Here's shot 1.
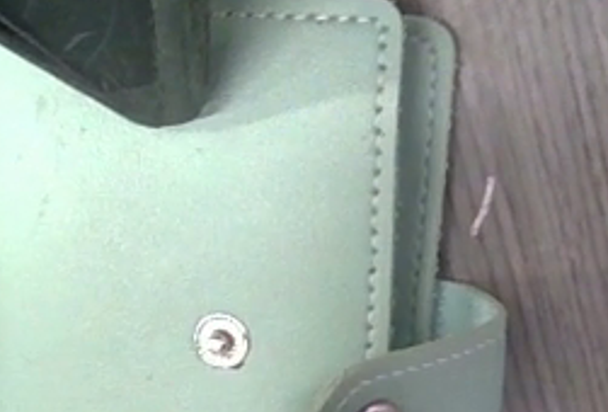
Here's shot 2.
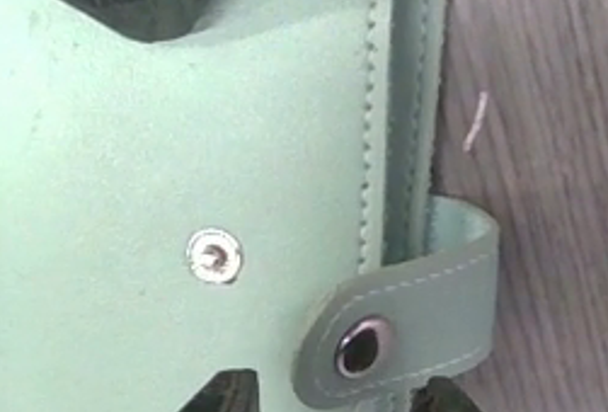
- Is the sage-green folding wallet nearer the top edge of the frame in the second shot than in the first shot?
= yes
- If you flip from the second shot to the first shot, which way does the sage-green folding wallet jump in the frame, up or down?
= down
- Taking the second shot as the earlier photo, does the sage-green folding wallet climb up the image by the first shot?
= no
